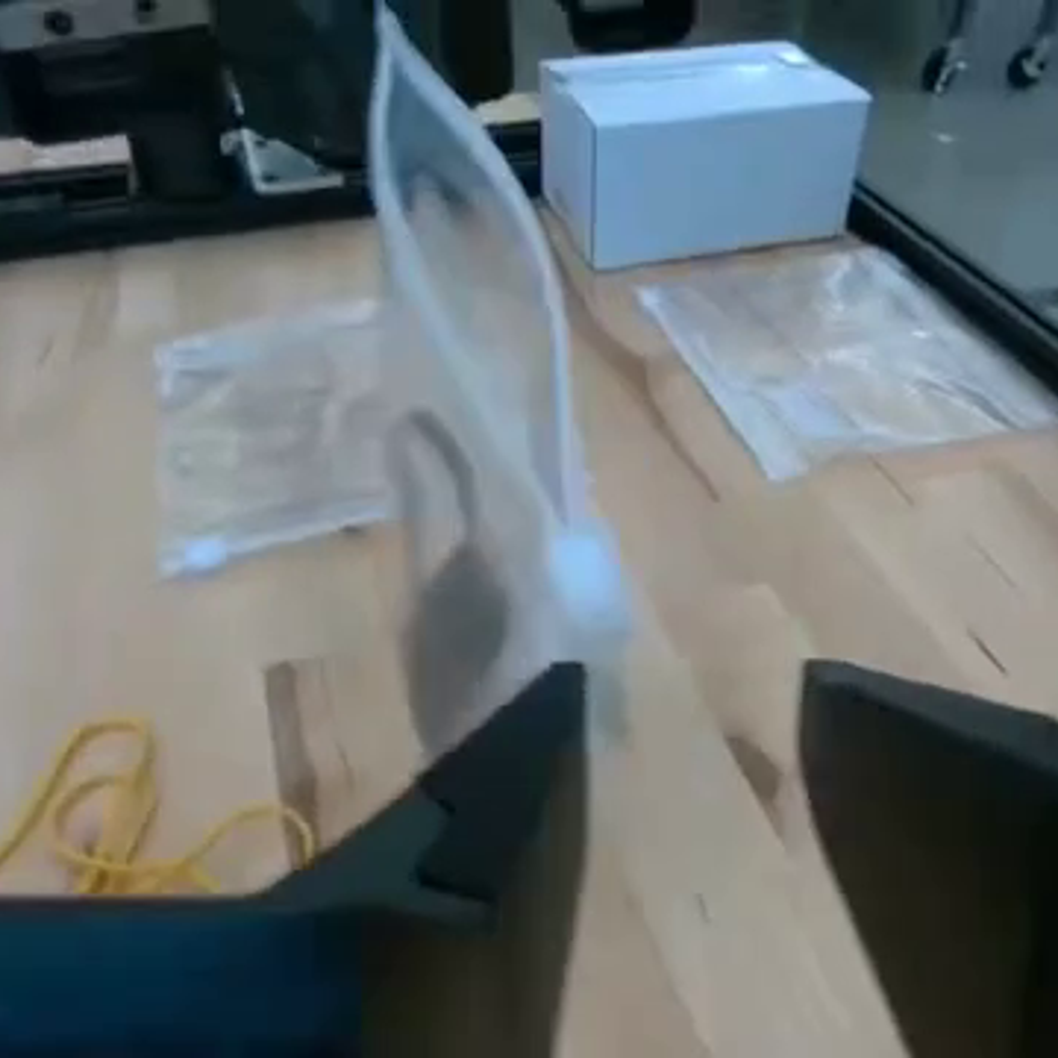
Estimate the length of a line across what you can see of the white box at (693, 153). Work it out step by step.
Actual size ≈ 17.6 cm
Edges: (543, 167), (862, 139)
Apparent size = √((862 - 543)² + (167 - 139)²) = 320 px
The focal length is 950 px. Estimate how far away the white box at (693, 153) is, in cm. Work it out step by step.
Distance = focal length · actual size / apparent size = 950 · 17.6 / 320 = 52.2 cm
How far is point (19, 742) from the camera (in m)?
0.285
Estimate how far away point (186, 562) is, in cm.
34.2
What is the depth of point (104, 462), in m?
0.383
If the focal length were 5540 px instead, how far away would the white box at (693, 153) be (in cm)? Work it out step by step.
Distance = focal length · actual size / apparent size = 5540 · 17.6 / 320 = 304.7 cm
